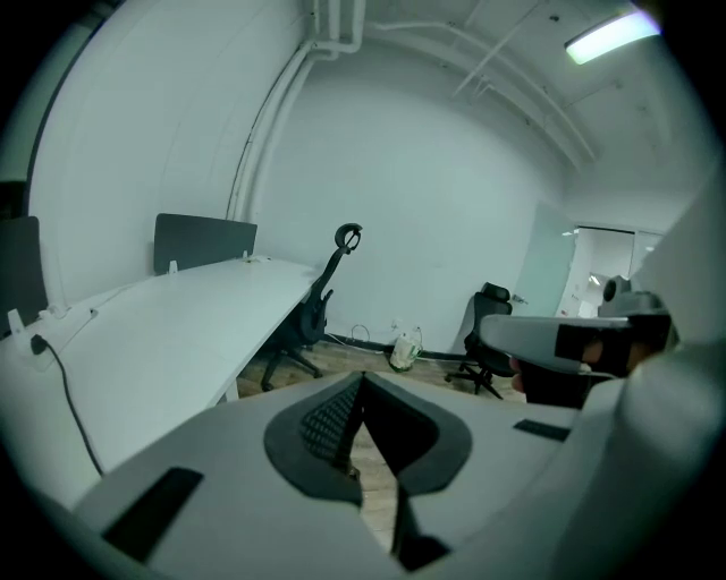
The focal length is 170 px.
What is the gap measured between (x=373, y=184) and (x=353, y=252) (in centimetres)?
62.1

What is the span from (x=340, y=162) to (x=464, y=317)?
2035 mm

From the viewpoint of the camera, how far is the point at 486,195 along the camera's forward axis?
4.686ft

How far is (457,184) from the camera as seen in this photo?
138.7 cm

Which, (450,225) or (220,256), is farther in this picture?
(450,225)

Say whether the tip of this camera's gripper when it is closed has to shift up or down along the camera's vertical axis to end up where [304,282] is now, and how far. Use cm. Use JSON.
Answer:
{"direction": "up", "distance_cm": 8.5}

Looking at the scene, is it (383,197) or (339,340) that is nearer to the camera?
(383,197)

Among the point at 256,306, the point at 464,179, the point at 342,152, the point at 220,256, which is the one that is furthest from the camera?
the point at 464,179

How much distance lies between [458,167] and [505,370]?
1924mm

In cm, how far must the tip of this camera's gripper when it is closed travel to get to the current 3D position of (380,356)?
176.8

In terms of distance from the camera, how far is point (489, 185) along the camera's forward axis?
4.581 feet

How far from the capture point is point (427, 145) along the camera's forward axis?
126.2 cm

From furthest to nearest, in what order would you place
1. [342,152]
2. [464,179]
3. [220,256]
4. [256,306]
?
[464,179], [342,152], [220,256], [256,306]

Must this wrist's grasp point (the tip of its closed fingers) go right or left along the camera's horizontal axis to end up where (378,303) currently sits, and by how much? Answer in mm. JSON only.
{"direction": "right", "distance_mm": 144}

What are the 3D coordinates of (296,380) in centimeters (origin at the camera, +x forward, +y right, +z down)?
(113.4, -48.9, 68.3)

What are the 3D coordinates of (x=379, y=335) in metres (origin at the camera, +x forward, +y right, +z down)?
(1.759, 0.176, 0.504)

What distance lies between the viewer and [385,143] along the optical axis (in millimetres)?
1230

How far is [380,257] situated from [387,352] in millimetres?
1046

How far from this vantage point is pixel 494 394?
1280mm

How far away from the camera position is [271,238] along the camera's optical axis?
1343 millimetres

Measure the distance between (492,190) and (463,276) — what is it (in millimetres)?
1003

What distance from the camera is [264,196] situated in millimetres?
1222

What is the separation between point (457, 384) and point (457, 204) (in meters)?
1.818

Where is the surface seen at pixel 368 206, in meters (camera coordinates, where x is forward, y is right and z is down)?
(1.385, 0.046, -0.702)

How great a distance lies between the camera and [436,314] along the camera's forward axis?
1.754 meters

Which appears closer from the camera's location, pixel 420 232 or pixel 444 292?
pixel 420 232

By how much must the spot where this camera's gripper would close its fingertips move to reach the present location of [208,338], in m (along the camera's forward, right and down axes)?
(0.202, -0.370, 0.064)
